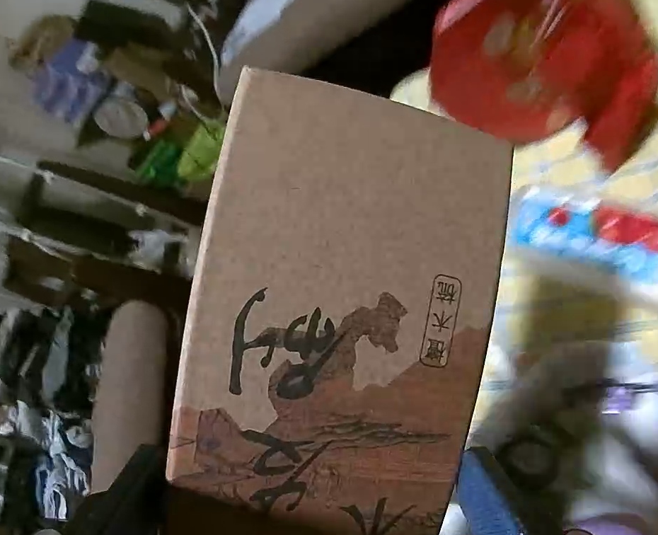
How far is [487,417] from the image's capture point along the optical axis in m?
0.27

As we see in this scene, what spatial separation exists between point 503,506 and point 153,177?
180.2 centimetres

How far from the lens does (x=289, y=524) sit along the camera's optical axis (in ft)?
0.28

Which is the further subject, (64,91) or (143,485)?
(64,91)

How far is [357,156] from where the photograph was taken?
94 mm

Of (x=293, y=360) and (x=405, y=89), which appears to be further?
(x=405, y=89)

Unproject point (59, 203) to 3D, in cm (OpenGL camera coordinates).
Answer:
(-101.7, 28.1, -143.3)

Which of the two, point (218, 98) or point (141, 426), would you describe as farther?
point (218, 98)

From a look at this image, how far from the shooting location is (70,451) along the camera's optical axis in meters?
0.89

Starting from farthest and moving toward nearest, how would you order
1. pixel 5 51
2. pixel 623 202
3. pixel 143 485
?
pixel 5 51 > pixel 623 202 > pixel 143 485

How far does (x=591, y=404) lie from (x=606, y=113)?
0.602ft

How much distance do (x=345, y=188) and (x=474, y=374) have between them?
5.1cm

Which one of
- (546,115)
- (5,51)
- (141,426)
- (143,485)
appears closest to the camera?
(143,485)

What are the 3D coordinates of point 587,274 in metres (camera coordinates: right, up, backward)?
(0.162, 0.001, -0.241)

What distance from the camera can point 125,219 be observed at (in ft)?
5.09

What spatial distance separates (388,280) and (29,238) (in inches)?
48.96

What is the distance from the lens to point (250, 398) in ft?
0.29

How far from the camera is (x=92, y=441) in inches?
36.17

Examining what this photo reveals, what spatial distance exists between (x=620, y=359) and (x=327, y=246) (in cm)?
21.7

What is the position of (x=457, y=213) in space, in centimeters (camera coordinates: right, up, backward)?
(2.9, 1.3, -9.7)

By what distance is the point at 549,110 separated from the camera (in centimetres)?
29.8

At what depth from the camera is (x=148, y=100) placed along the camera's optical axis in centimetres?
157.2

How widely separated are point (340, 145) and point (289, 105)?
14mm
